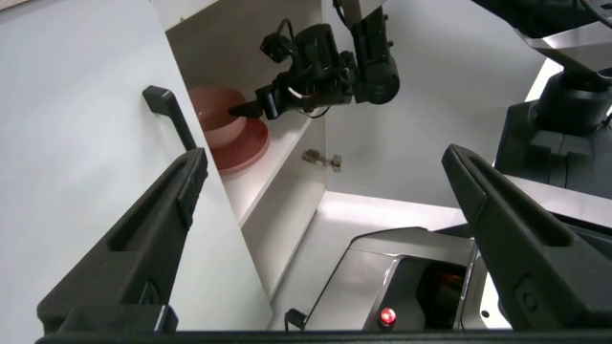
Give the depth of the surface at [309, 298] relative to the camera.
30.4in

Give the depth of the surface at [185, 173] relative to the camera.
4.2in

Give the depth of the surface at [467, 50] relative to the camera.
21.0in

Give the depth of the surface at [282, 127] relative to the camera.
24.2in

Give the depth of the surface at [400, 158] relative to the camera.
28.7in

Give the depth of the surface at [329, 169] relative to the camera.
32.0in

